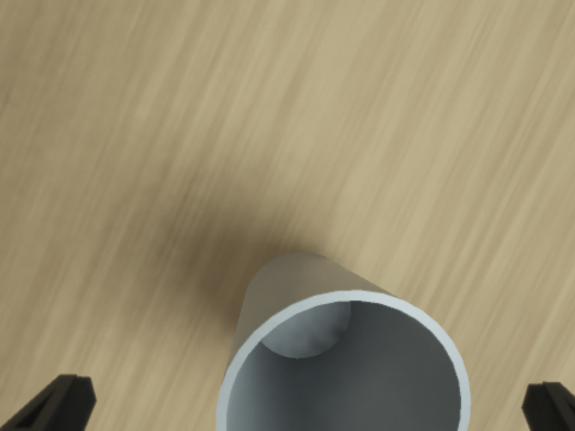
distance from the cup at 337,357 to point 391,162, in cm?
9.4 centimeters
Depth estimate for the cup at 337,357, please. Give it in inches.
10.4 inches
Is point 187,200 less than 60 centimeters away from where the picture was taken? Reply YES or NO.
YES
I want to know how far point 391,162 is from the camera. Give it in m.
0.268 meters
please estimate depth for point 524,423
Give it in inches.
11.7 inches
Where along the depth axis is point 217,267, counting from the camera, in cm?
26.7 centimeters
